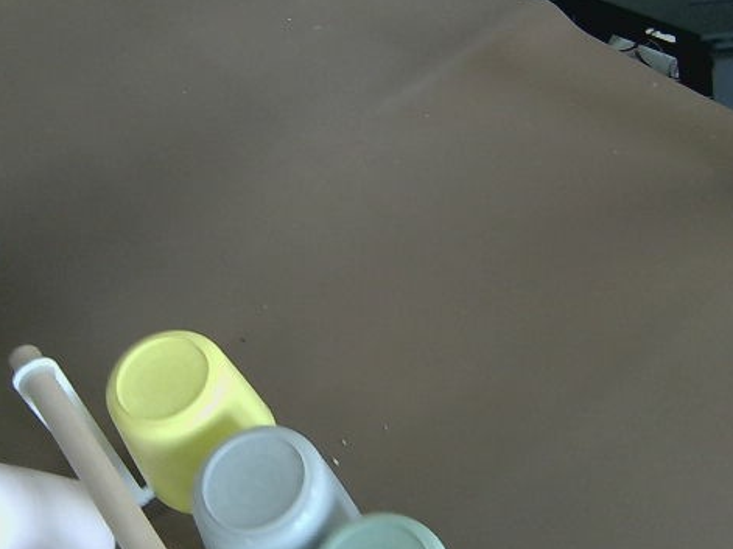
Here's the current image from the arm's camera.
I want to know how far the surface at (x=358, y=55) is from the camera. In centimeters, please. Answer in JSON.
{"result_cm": 74.9}
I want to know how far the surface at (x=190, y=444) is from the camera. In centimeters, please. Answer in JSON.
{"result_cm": 32.0}
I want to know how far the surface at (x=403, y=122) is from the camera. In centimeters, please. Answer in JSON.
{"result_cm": 68.0}
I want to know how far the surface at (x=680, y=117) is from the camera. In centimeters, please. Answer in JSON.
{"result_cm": 66.7}
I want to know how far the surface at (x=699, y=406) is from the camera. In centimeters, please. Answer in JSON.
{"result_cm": 48.4}
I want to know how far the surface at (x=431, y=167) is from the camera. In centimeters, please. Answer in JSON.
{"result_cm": 63.9}
